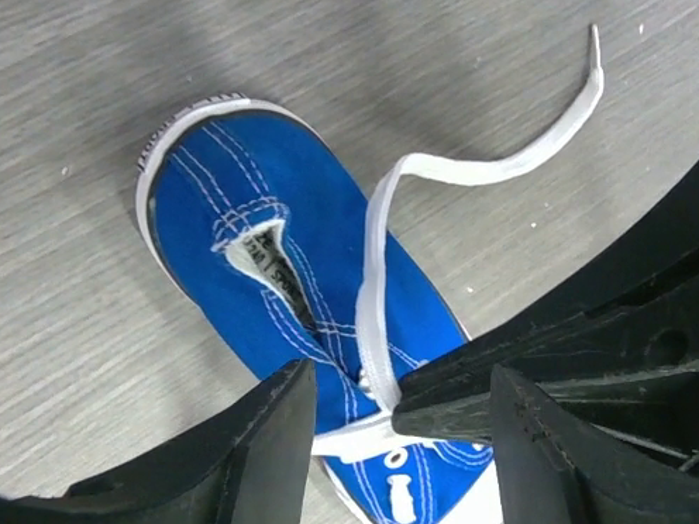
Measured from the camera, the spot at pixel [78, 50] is 19.0 cm away.
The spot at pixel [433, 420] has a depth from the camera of 16.8 cm.
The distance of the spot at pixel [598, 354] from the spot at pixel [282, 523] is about 8.0 cm.
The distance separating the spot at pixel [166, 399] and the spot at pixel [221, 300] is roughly 8.0 cm.
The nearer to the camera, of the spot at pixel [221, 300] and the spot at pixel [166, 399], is the spot at pixel [221, 300].
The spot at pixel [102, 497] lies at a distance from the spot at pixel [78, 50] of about 16.1 cm.
